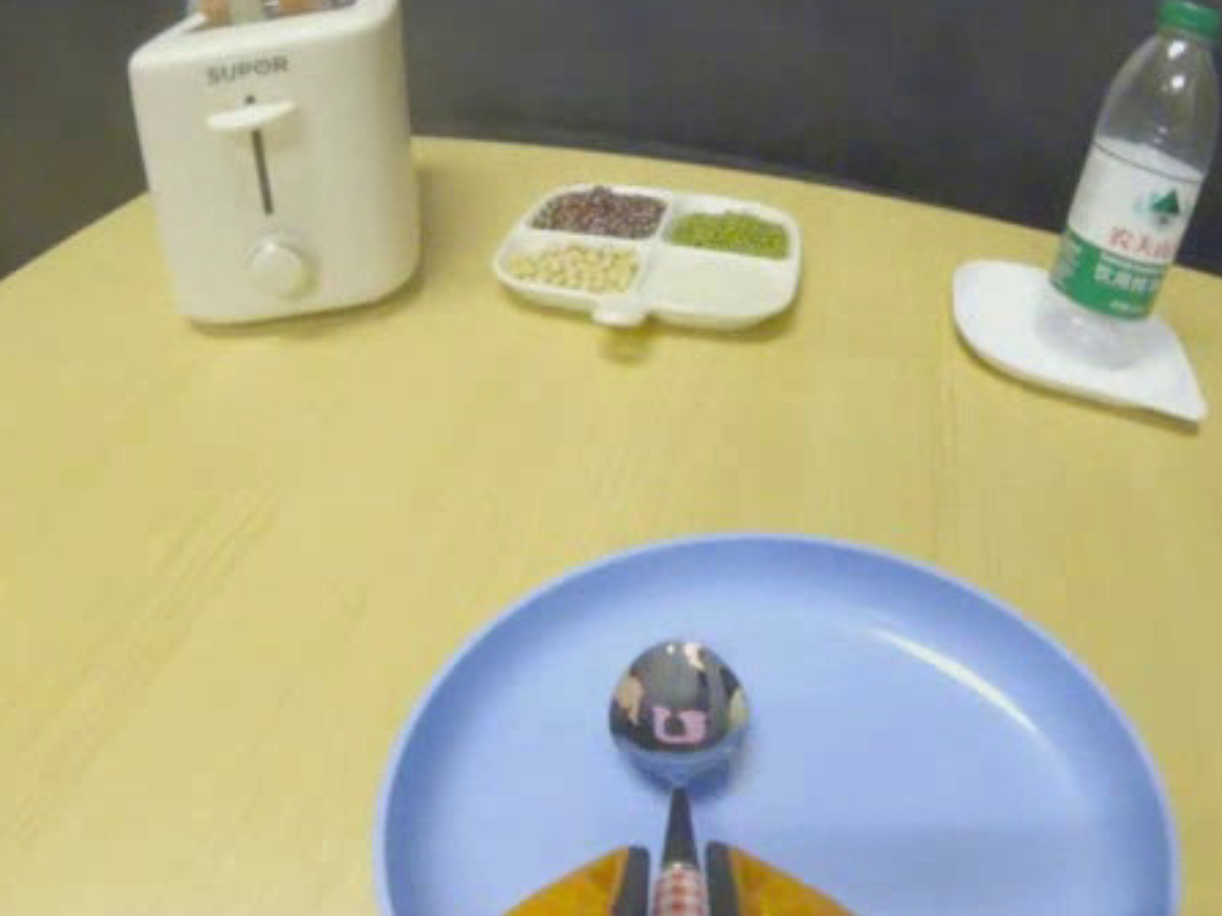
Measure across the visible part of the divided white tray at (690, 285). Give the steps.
Actual span ≈ 16.1 cm
Edge pixels: (502, 244), (799, 273)
Apparent span = √((799 − 502)² + (273 − 244)²) = 298 px
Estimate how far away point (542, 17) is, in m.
0.654
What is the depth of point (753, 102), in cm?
68.2
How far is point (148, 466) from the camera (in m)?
0.319
